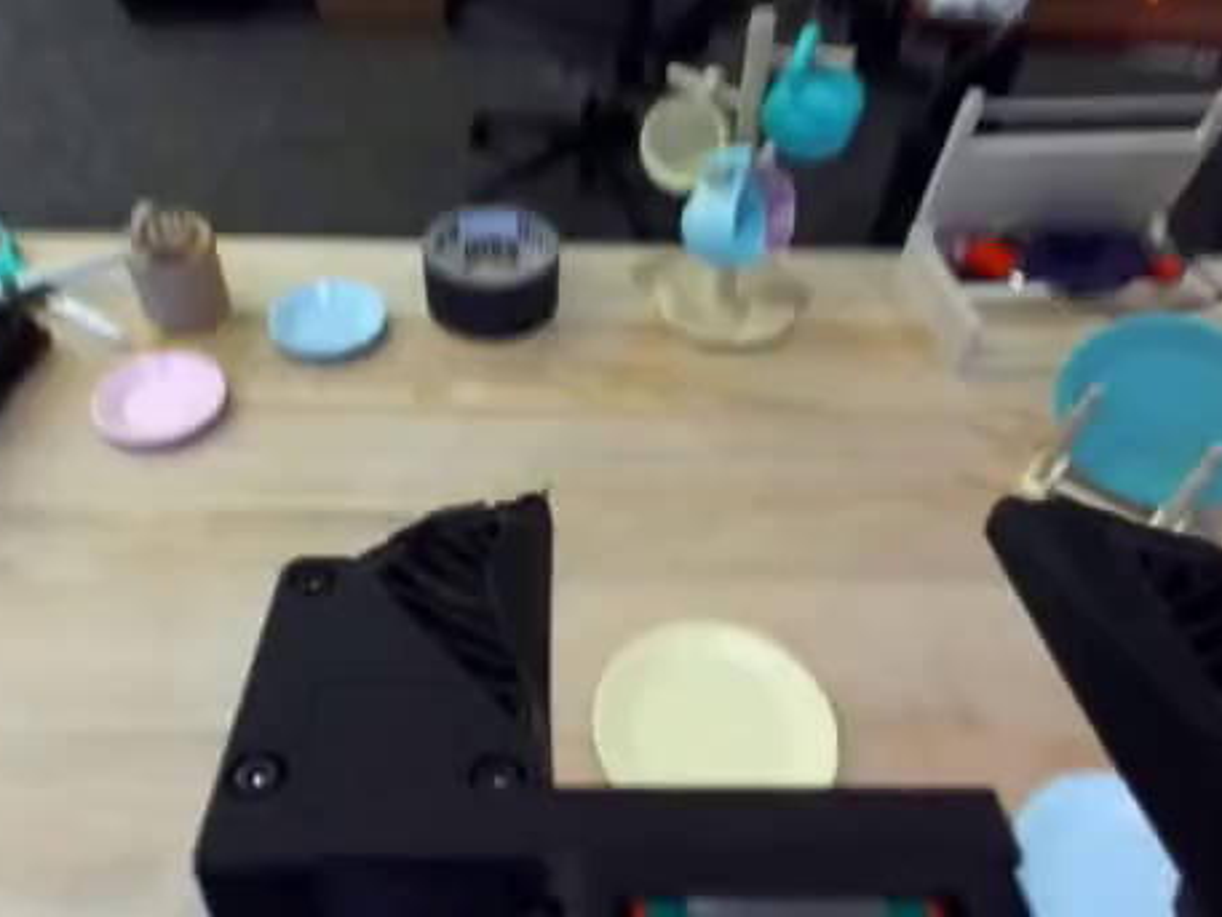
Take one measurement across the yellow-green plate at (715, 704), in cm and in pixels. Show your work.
True size ≈ 11.6 cm
Edges: (592, 704), (830, 704)
Size in pixels = 830 − 592 = 238 px
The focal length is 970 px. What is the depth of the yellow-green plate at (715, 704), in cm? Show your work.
Depth = focal length × true size / size in pixels = 970 × 11.6 / 238 = 47.3 cm
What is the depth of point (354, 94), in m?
2.80
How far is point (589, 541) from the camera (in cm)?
54.3
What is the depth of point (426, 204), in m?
2.40
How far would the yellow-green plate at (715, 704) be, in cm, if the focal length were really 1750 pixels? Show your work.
Depth = focal length × true size / size in pixels = 1750 × 11.6 / 238 = 85.3 cm
